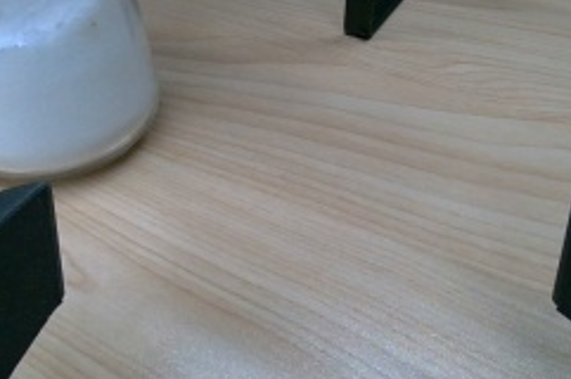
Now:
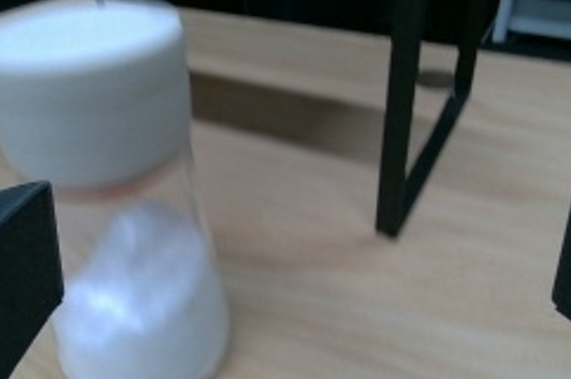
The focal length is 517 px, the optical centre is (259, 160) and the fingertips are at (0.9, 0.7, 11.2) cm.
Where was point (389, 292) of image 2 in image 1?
[356, 83]
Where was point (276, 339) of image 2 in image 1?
[216, 121]
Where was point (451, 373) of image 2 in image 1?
[423, 151]
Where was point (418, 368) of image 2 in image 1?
[384, 147]
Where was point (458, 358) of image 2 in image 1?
[432, 139]
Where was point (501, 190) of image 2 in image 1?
[491, 3]
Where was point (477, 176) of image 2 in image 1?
out of view
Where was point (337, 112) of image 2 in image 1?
out of view
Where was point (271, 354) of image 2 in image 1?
[208, 133]
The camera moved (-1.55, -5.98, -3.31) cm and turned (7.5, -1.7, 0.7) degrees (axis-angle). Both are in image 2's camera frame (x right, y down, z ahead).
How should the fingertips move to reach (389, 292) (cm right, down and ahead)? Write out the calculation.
In image 1: (356, 83)
Lens distortion: small
Without the rotation = (356, 83) rotated by (-7.5, 1.7, -0.7) degrees = (370, 150)
Disparity in y = 150 - 292 = -142 px
Pixels from centre = 150 - 160 = -10 px
Depth = (focal length * move down - pixels from centre * move ahead) / disparity = (517 * (-5.98) - (-10) * (-3.31)) / (-142) = (-3091.66 - 33.1) / (-142) = -3124.76 / (-142) = 22.0 cm
Right of the camera = (x - centre x) * depth / focal length = (389 - 259) * 22.0 / 517 = 5.5 cm
Down from the camera = (y - centre y) * depth / focal length = (292 - 160) * 22.0 / 517 = 5.6 cm
From the fingertips = (right, down, depth) - fingertips = (5.5, 5.6, 22.0) - (0.9, 0.7, 11.2) = (4.6, 4.9, 10.8) cm
Is that point where the fingertips would close? no
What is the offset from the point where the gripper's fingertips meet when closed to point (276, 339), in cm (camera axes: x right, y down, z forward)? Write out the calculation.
In image 1: (216, 121)
Lens distortion: small
Without the rotation = (216, 121) rotated by (-7.5, 1.7, -0.7) degrees = (231, 189)
Disparity in y = 189 - 339 = -150 px
Pixels from centre = 189 - 160 = 29 px
Depth = (focal length * move down - pixels from centre * move ahead) / disparity = (517 * (-5.98) - 29 * (-3.31)) / (-150) = (-3091.66 - (-95.99)) / (-150) = -2995.67 / (-150) = 20.0 cm
Right of the camera = (x - centre x) * depth / focal length = (276 - 259) * 20.0 / 517 = 0.7 cm
Down from the camera = (y - centre y) * depth / focal length = (339 - 160) * 20.0 / 517 = 6.9 cm
From the fingertips = (right, down, depth) - fingertips = (0.7, 6.9, 20.0) - (0.9, 0.7, 11.2) = (-0.2, 6.2, 8.8) cm
Is that point where the fingertips would close? no
